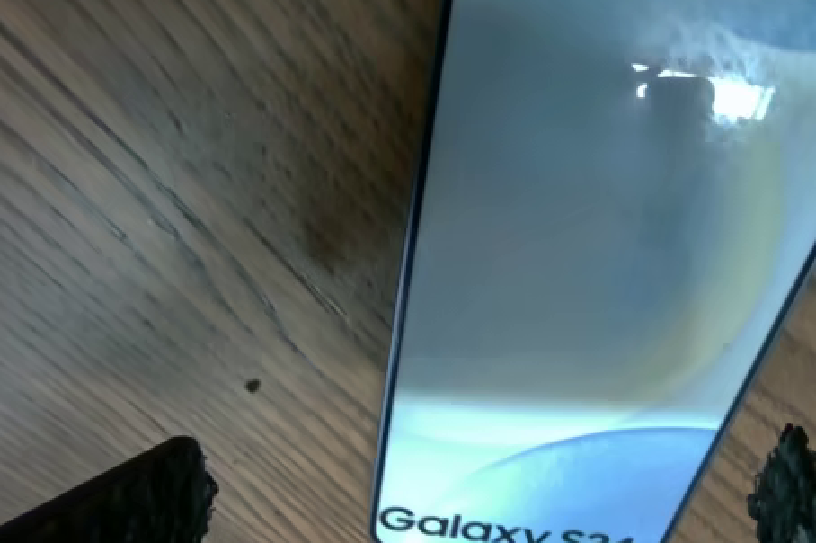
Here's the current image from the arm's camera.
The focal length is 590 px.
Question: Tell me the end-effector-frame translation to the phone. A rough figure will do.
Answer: right 3 centimetres, up 6 centimetres, forward 3 centimetres

